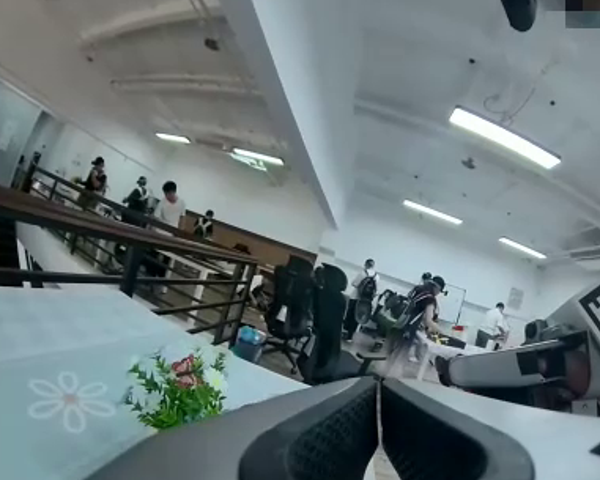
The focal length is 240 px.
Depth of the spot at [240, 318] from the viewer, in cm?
approx. 223.8 centimetres
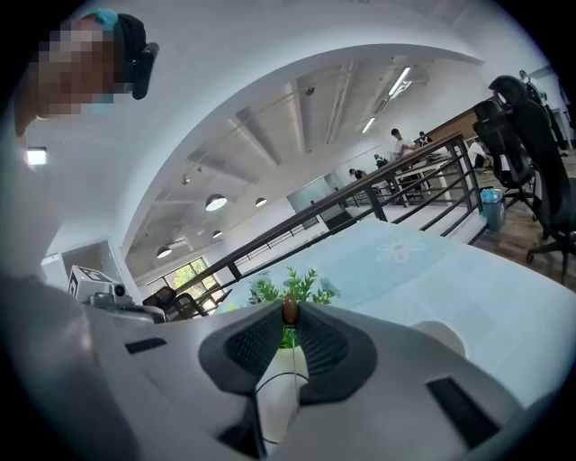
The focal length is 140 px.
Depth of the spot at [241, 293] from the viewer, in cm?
approx. 72.2 centimetres
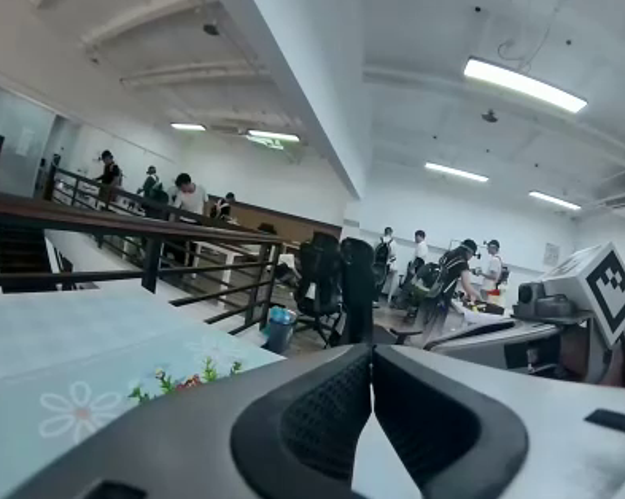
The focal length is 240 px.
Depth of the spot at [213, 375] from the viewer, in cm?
approx. 32.8 centimetres
